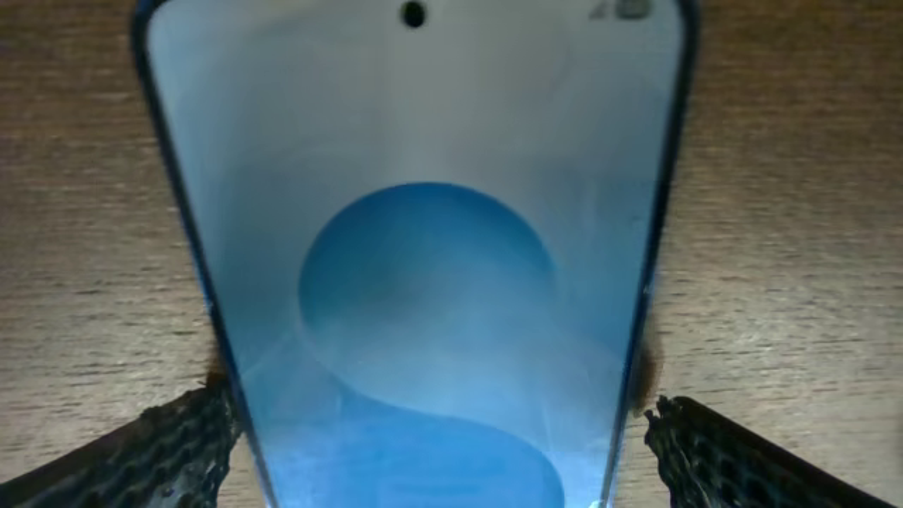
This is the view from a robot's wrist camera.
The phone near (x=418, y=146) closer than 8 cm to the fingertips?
yes
